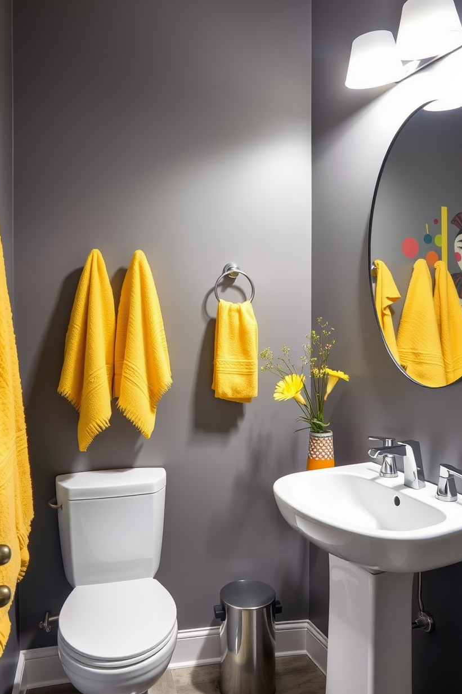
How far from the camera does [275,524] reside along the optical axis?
2.27m

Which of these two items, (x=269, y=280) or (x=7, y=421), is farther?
(x=269, y=280)

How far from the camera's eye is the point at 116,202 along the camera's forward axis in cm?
208

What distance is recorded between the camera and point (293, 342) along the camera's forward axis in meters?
2.29

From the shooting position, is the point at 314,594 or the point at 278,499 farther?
the point at 314,594

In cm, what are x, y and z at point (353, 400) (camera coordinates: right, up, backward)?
(44, -19, -202)

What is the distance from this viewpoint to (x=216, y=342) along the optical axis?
83.8 inches

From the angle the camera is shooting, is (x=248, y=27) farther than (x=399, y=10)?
Yes

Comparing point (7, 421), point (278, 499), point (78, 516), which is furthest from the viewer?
point (78, 516)

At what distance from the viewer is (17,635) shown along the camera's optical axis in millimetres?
1997

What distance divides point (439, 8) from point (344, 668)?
1.73 meters

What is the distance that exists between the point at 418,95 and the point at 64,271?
1.32 metres

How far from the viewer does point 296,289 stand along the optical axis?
228 centimetres

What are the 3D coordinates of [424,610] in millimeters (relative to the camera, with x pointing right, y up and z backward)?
(551, -748, -1595)

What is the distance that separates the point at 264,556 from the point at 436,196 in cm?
152

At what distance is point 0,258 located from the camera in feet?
3.91

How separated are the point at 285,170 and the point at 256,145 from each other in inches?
6.1

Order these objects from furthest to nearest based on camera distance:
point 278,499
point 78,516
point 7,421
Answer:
point 78,516, point 278,499, point 7,421

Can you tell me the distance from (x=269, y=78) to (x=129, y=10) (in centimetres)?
59

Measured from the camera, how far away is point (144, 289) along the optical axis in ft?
6.70

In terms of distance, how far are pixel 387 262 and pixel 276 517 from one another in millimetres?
1121

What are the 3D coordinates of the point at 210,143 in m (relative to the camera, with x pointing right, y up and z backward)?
(-0.08, 0.79, -2.17)

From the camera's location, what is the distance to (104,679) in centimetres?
147
